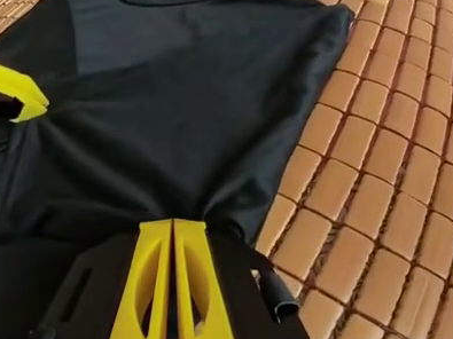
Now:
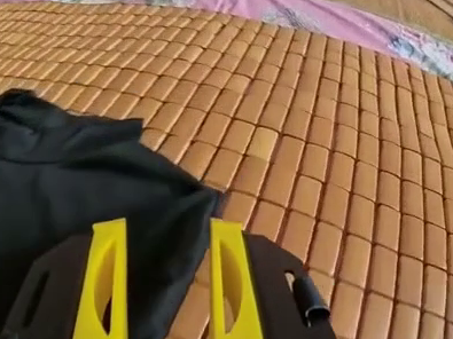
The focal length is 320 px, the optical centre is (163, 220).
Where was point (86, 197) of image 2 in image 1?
[233, 20]
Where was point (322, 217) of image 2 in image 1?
[437, 45]
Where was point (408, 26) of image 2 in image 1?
out of view
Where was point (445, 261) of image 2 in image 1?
out of view
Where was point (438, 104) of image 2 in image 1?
out of view
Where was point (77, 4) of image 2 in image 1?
out of view
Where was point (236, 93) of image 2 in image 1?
out of view
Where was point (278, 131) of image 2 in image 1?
out of view
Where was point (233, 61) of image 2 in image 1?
out of view
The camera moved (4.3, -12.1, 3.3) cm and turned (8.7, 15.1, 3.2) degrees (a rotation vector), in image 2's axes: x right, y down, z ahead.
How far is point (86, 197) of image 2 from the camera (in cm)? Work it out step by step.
In image 1: (233, 20)
Lens distortion: too large to triangulate
Depth by eye ~ 24.7 cm
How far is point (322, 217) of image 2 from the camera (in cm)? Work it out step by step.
In image 1: (437, 45)
Lens distortion: too large to triangulate
Depth by eye ~ 22.4 cm
